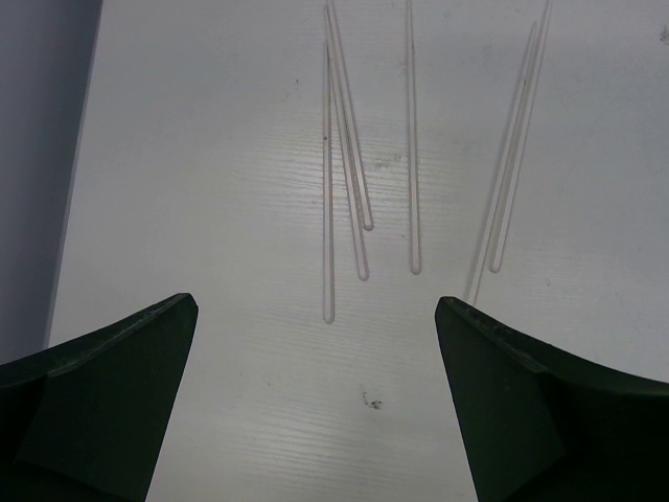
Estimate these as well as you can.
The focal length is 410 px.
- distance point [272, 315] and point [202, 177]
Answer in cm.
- 13.1 cm
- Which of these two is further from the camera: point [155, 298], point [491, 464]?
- point [155, 298]
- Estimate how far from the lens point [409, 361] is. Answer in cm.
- 30.8 cm
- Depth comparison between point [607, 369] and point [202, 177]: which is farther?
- point [202, 177]
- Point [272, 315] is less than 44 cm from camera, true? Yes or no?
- yes
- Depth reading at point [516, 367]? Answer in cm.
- 8.6 cm
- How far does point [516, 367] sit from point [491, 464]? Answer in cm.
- 3.1 cm
